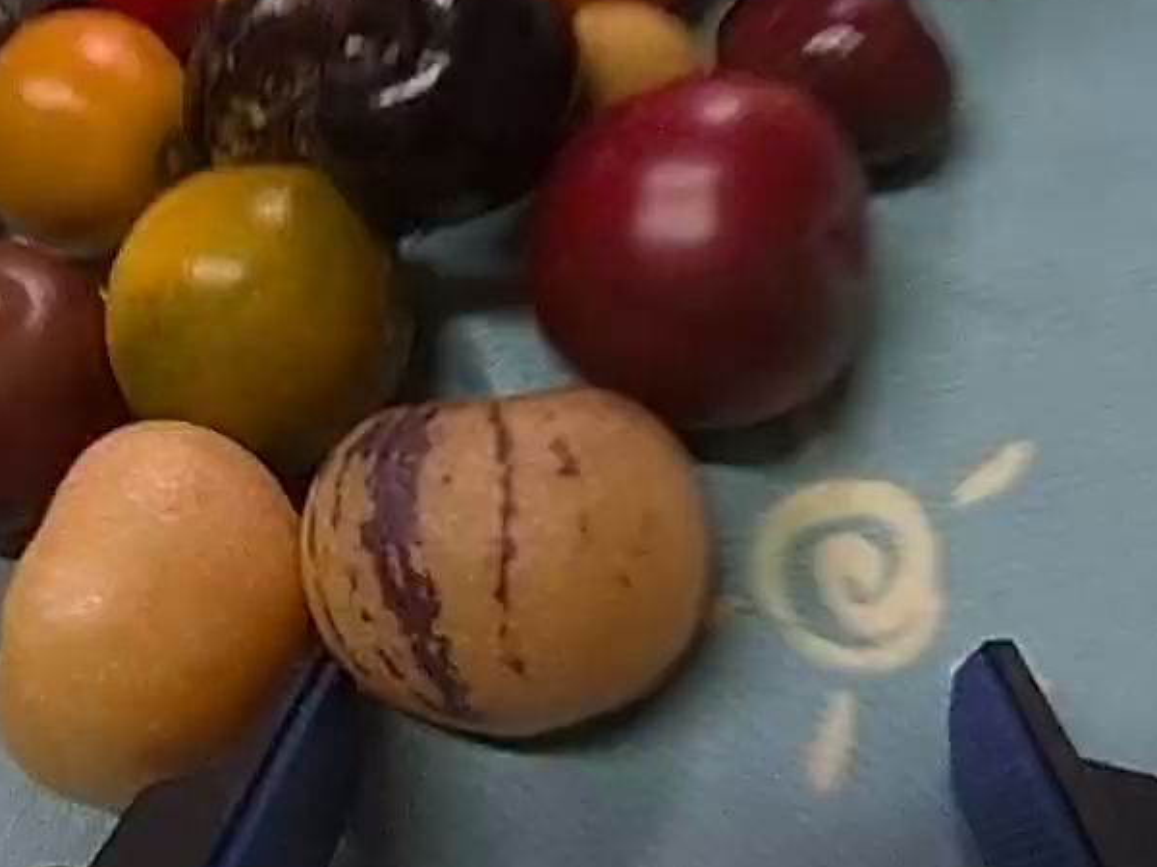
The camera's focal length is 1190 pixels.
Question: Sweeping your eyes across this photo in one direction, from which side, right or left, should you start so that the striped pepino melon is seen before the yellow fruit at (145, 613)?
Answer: Right

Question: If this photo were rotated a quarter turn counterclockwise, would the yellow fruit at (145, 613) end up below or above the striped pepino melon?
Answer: Below

